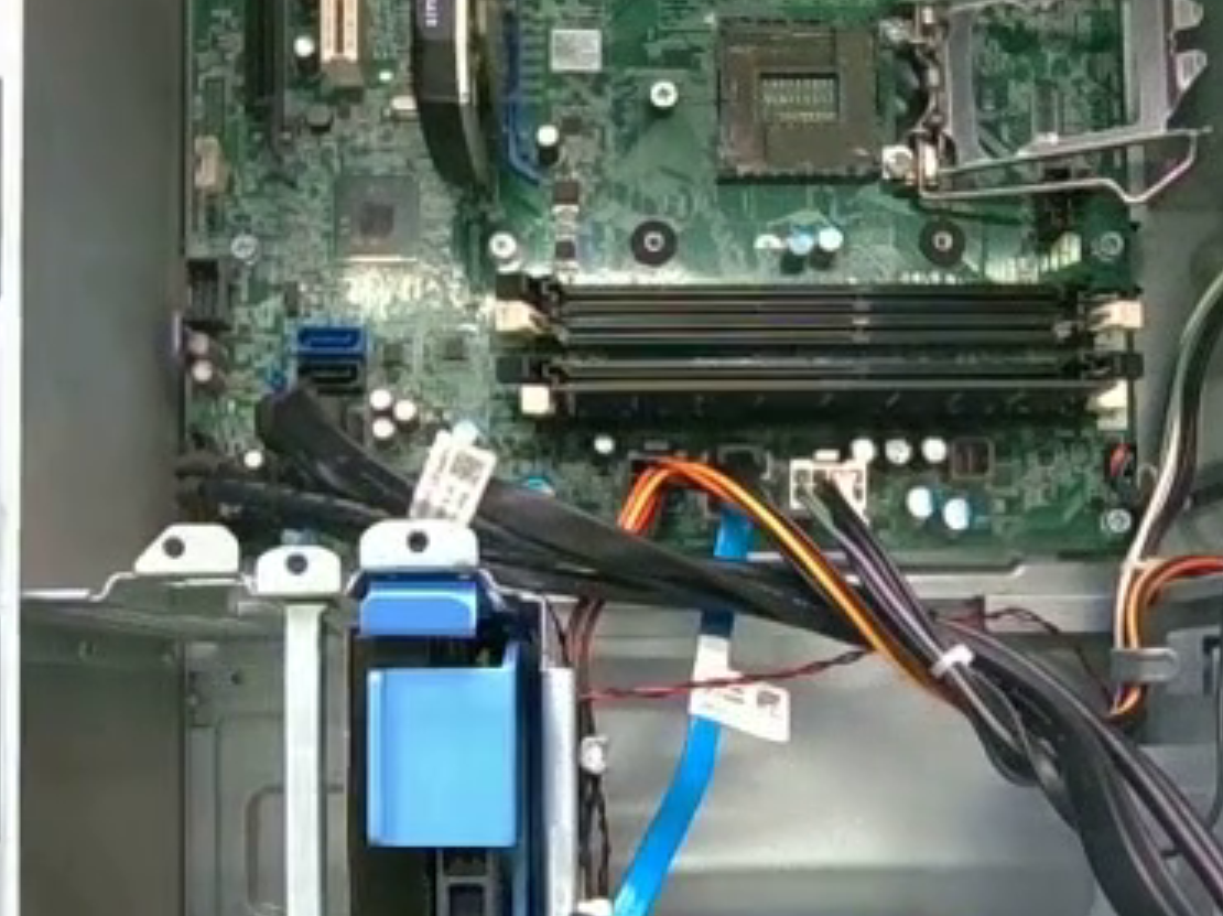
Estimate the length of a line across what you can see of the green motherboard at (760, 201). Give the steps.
Real span ≈ 24.1 cm
Endpoints: (190, 201), (1122, 201)
Span in the image = 1122 − 190 = 932 px
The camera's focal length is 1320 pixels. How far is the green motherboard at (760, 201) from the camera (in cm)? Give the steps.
Distance = focal length × real span ÷ span in the image = 1320 × 24.1 ÷ 932 = 34.1 cm
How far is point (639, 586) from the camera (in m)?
0.279
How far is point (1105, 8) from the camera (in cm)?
33.7
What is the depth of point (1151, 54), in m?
0.320
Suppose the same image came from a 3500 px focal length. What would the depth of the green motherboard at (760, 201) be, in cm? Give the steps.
Distance = focal length × real span ÷ span in the image = 3500 × 24.1 ÷ 932 = 90.5 cm
